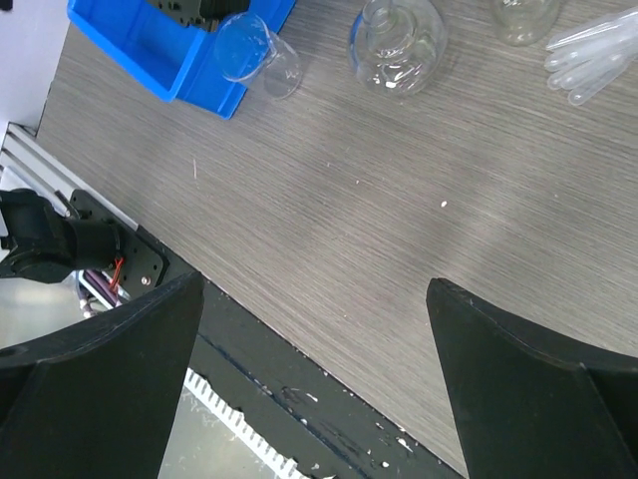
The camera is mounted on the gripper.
Relative to the blue bin seen at (166, 55), is steering to the left a move away from or toward it?
A: away from
B: toward
Answer: B
Assuming x increases rightward, does the blue bin seen at (166, 55) have a larger x-coordinate than the image's centre pixel?
A: yes
B: no
Answer: B
